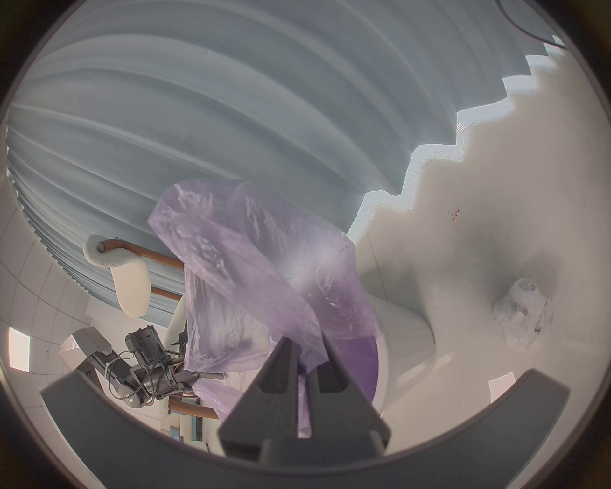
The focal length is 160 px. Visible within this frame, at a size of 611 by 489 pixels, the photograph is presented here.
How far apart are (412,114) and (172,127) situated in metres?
0.566

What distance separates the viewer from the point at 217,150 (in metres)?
0.322

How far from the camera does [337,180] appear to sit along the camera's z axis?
46.3 cm

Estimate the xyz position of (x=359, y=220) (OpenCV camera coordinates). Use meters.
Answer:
(0.181, -0.080, 0.523)

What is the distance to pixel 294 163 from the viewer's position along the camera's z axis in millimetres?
401

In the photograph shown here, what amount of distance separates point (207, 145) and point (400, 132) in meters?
0.490

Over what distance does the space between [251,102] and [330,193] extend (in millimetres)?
313

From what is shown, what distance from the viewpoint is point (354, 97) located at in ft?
0.908

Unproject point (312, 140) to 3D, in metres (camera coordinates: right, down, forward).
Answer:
(0.020, -0.251, 0.357)

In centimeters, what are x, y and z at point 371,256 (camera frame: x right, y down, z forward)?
(19.1, 3.1, 45.4)

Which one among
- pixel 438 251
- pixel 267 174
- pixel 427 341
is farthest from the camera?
pixel 267 174

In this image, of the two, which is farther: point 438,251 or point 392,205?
point 392,205

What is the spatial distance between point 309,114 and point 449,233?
0.384 m

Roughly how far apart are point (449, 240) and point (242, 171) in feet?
1.620

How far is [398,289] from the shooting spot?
13.84 inches

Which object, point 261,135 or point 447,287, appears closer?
point 447,287

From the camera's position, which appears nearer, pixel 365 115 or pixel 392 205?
pixel 365 115

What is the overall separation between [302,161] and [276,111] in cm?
14.4

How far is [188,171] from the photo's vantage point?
0.401 metres

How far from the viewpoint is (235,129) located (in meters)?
0.320

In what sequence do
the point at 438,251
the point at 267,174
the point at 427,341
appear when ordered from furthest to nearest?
1. the point at 267,174
2. the point at 438,251
3. the point at 427,341

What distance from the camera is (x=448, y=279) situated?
260 millimetres

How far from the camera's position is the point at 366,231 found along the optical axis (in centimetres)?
49.7
